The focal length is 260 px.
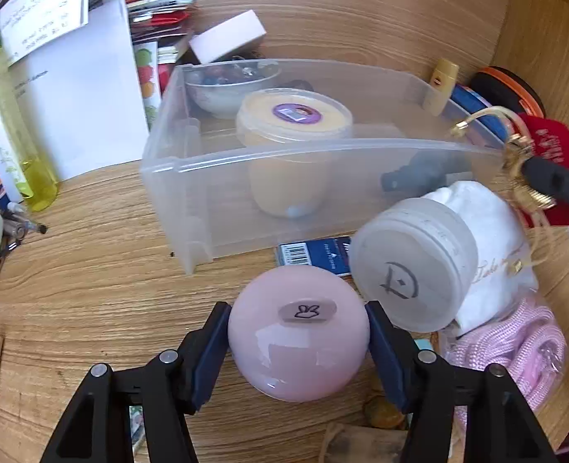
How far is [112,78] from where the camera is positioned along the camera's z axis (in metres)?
0.15

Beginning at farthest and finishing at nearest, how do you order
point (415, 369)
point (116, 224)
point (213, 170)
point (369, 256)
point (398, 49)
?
point (398, 49) → point (116, 224) → point (369, 256) → point (213, 170) → point (415, 369)

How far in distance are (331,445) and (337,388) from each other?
31 mm

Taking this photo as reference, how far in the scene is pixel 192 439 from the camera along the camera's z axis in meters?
0.09

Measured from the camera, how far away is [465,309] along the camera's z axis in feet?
0.37

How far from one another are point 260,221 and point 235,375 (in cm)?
7.9

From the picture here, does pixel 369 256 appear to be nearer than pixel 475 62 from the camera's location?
Yes

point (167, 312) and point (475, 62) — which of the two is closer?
point (167, 312)

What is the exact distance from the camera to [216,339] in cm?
9.0

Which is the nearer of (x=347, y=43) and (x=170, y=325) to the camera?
(x=170, y=325)

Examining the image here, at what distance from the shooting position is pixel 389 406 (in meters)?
0.09

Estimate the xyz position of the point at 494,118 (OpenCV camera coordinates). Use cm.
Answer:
(29.1, -16.4, 24.1)

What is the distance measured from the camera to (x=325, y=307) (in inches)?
3.56

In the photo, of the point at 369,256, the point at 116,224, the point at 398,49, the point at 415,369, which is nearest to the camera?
the point at 415,369

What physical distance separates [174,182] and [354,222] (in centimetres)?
11.4

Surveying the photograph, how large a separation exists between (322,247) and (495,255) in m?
0.11

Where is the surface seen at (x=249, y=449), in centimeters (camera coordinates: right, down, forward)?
(-1.8, 10.0, 8.5)

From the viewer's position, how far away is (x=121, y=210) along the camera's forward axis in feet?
0.56

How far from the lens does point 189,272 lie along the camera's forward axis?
14.2cm

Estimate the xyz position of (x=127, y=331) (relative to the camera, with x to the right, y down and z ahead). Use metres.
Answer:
(-0.090, 0.055, 0.116)

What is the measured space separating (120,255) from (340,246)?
145 millimetres

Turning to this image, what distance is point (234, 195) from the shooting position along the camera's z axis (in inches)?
4.30
